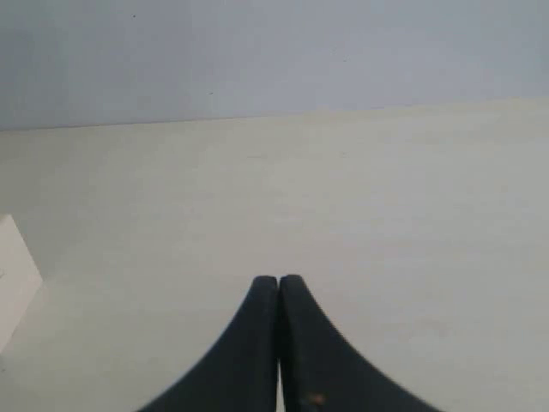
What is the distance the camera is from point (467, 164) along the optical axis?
0.538m

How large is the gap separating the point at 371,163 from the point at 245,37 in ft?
0.870

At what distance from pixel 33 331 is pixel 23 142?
0.377 metres

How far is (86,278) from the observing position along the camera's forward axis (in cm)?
39.1

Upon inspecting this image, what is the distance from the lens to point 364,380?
6.9 cm

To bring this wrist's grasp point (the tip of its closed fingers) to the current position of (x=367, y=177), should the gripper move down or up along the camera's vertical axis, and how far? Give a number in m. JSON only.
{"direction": "up", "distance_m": 0.047}

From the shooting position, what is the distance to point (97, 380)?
0.306m

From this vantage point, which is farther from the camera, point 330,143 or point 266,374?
point 330,143

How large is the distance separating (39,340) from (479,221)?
41.7 centimetres

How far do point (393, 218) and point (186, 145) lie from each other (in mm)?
311

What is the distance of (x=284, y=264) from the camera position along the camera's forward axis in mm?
398

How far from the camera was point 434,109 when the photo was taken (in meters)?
0.685

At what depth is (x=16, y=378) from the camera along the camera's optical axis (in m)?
0.308

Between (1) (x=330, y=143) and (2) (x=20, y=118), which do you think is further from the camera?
(2) (x=20, y=118)

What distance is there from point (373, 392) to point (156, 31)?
2.080 ft

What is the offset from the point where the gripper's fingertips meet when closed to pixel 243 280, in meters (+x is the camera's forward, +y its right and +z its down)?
(0.263, -0.029, 0.049)

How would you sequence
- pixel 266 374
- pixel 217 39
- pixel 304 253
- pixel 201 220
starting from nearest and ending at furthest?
pixel 266 374
pixel 304 253
pixel 201 220
pixel 217 39

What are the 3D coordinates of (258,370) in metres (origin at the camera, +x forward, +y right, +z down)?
(0.073, -0.003, 0.031)

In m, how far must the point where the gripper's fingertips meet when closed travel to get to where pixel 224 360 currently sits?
0.046

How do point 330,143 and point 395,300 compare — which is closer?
point 395,300

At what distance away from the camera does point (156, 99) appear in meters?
0.674

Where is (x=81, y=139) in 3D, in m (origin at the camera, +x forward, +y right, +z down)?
(0.626, -0.283, -0.072)

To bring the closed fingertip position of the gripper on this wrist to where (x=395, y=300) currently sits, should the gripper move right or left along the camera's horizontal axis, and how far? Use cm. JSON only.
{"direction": "right", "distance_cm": 10.1}

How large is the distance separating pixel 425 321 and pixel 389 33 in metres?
0.448

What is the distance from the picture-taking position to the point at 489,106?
0.685 metres

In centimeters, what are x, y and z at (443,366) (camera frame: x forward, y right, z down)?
(30.4, 12.1, 12.7)

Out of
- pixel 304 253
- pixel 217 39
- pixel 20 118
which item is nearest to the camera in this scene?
pixel 304 253
